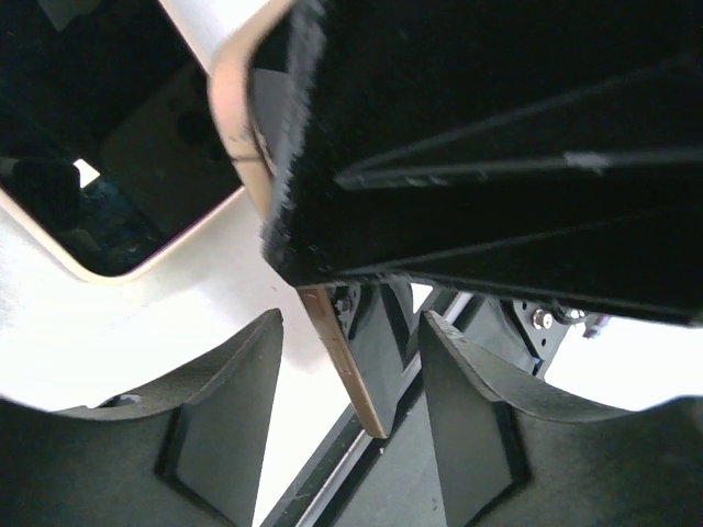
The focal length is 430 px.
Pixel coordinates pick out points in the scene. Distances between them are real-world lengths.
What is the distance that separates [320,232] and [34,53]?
0.103m

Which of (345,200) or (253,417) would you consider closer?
(345,200)

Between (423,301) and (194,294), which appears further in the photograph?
(423,301)

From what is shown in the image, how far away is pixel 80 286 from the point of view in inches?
5.44

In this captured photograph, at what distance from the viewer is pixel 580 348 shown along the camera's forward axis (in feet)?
1.140

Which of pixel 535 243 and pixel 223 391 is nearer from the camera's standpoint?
pixel 535 243

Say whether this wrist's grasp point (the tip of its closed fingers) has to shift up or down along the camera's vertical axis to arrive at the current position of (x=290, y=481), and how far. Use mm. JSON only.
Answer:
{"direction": "down", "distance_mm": 78}

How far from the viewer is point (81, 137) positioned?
0.125 m

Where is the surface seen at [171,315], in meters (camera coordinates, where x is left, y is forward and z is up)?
(0.064, 0.157, -0.015)

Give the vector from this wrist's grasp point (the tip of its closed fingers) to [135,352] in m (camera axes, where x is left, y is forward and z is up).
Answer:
(0.072, 0.002, -0.010)

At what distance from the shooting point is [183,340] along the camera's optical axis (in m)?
0.161

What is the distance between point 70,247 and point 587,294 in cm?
13.4

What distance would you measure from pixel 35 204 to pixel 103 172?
20mm

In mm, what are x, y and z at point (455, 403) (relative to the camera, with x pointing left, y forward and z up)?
(-24, 99, -29)

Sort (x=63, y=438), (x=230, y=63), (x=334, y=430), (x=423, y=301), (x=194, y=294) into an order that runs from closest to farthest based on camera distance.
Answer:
(x=63, y=438)
(x=230, y=63)
(x=194, y=294)
(x=334, y=430)
(x=423, y=301)

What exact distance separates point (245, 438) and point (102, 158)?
9.2 cm

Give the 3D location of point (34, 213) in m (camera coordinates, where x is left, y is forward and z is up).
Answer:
(0.088, 0.121, 0.018)

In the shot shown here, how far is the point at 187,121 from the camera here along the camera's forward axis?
142mm

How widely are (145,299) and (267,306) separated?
0.155 feet

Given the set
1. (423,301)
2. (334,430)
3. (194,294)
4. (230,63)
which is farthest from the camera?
(423,301)

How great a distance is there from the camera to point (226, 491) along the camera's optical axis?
0.089 metres

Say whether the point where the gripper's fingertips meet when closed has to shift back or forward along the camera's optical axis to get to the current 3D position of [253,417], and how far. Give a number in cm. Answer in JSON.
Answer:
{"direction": "back", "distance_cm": 3.9}

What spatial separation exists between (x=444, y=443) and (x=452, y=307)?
0.489 feet

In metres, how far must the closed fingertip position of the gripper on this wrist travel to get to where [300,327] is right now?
0.046

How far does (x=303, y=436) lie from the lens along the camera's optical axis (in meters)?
0.201

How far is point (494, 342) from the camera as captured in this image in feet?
0.897

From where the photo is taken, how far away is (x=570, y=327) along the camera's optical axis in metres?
0.329
